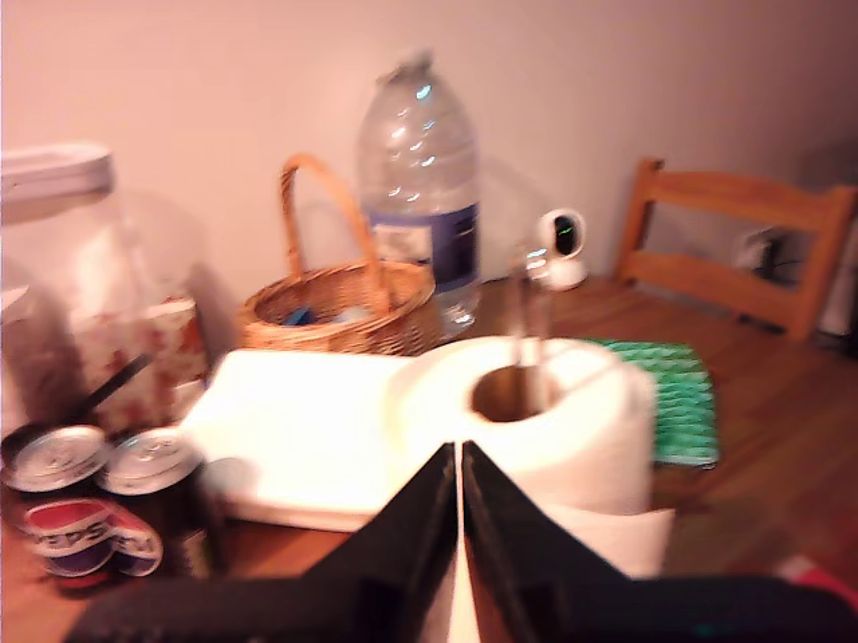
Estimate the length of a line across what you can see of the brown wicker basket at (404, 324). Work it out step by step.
Actual size ≈ 15.0 cm
Edges: (338, 351), (345, 187)
Size in pixels = √((345 - 338)² + (351 - 187)²) = 164 px
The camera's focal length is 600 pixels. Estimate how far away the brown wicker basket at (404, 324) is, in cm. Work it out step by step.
Depth = focal length · actual size / size in pixels = 600 · 15.0 / 164 = 54.9 cm
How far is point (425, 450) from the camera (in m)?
0.228
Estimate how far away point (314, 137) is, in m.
0.732
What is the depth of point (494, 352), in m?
0.282
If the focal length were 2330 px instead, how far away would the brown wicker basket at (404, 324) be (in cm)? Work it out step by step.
Depth = focal length · actual size / size in pixels = 2330 · 15.0 / 164 = 213.1 cm
